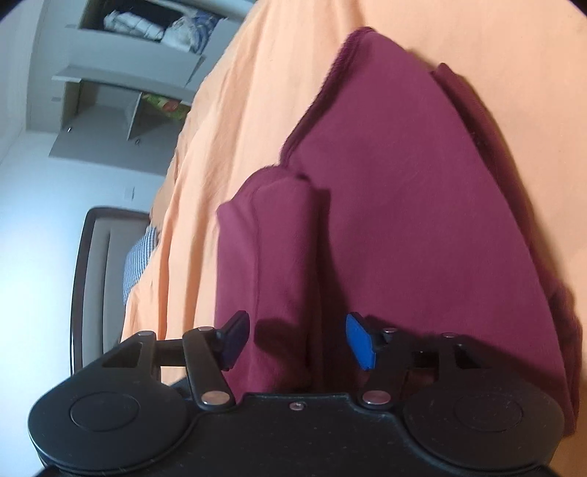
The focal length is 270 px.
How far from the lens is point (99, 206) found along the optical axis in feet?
6.728

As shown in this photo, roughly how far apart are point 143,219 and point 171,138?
1.405 metres

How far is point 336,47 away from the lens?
251mm

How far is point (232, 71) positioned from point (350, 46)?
0.380 metres

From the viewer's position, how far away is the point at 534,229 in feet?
0.356

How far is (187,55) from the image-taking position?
1.915 meters

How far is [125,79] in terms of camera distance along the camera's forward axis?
1.767m

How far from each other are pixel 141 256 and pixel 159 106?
6.110ft

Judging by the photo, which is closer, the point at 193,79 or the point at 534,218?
the point at 534,218

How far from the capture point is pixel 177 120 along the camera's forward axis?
9.141 feet

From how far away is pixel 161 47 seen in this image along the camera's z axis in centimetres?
173.6

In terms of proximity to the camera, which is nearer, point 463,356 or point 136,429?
point 136,429

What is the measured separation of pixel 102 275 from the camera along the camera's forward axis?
1.624 m

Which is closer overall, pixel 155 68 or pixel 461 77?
pixel 461 77

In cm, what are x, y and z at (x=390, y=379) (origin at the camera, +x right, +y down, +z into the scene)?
(2.3, 3.3, 6.4)

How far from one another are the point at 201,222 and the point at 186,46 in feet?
8.110

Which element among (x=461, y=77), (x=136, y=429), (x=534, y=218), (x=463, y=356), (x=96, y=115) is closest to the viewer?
(x=136, y=429)

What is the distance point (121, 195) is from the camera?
224.5cm

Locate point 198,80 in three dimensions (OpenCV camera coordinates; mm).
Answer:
(-1016, -1684, 2188)

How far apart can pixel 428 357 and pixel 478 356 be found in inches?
0.66

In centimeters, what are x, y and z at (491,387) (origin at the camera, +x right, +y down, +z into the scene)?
(4.8, 3.5, 5.1)

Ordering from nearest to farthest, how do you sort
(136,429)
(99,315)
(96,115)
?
(136,429) < (99,315) < (96,115)

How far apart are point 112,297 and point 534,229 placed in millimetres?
2093
